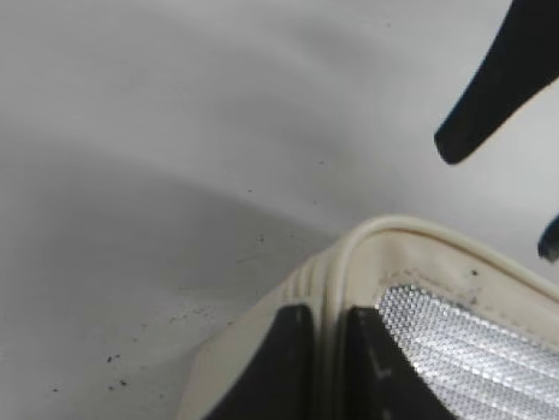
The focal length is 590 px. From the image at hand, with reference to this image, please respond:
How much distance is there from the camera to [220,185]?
0.210 m

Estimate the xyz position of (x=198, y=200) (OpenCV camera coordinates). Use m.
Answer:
(-0.028, -0.003, 0.207)

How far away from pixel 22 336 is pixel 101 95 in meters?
0.082

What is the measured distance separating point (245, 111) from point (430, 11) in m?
0.092

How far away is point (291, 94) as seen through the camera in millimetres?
221

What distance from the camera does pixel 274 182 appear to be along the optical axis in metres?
0.214

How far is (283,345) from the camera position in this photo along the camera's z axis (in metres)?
0.100

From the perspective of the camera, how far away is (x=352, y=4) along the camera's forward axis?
0.235m

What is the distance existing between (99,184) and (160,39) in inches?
2.25

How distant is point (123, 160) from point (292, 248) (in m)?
0.066

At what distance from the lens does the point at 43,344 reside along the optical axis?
0.623 ft

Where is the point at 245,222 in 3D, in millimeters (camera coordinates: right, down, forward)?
(-12, 4, 209)

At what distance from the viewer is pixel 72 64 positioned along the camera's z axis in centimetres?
20.7

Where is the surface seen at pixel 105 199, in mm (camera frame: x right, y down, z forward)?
(-58, -4, 201)

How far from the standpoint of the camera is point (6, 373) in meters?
0.187

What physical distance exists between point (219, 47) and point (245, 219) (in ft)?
0.213

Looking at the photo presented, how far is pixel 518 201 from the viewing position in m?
0.236
